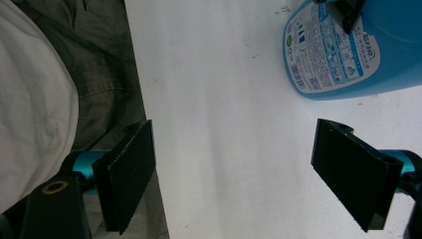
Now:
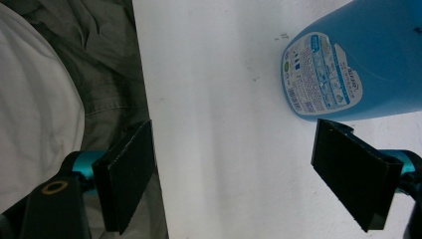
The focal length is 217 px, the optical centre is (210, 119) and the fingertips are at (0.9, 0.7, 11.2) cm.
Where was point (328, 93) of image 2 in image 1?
[338, 65]
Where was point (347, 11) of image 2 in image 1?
out of view
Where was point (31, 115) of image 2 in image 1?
[20, 96]
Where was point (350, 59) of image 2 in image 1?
[367, 22]
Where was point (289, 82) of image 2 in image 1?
[292, 57]
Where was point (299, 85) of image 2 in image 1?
[303, 60]
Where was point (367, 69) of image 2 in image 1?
[388, 31]
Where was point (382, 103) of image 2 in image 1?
[405, 70]
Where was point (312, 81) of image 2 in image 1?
[318, 54]
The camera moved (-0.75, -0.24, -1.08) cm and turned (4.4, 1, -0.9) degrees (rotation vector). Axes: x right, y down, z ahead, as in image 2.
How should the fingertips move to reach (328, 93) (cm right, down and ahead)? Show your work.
Match in image 1: (338, 65)
Lens distortion: small
Corrected for the turn = (338, 65) rotated by (-4.4, -1, 0.9) degrees = (332, 85)
Disparity in y = 85 - 93 = -8 px, too small to triangulate
Depth by eye: about 17.1 cm
Right of the camera = (x - centre x) * depth / focal length = (328 - 210) * 17.1 / 217 = 9.3 cm
Down from the camera = (y - centre y) * depth / focal length = (93 - 119) * 17.1 / 217 = -2.0 cm
Offset = (right, down, depth) - fingertips = (9.3, -2.0, 17.1) - (0.9, 0.7, 11.2) = (8.4, -2.7, 5.9) cm
Is that point where the fingertips would close? no
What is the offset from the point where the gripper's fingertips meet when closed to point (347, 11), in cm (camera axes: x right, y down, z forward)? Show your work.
Match in image 1: out of view, so can't triangulate
Depth by eye: about 14.1 cm
Right of the camera = (x - centre x) * depth / focal length = (347 - 210) * 14.1 / 217 = 8.9 cm
Down from the camera = (y - centre y) * depth / focal length = (11 - 119) * 14.1 / 217 = -7.0 cm
Offset = (right, down, depth) - fingertips = (8.9, -7.0, 14.1) - (0.9, 0.7, 11.2) = (8.0, -7.7, 2.9) cm
Is that point where the fingertips would close? no
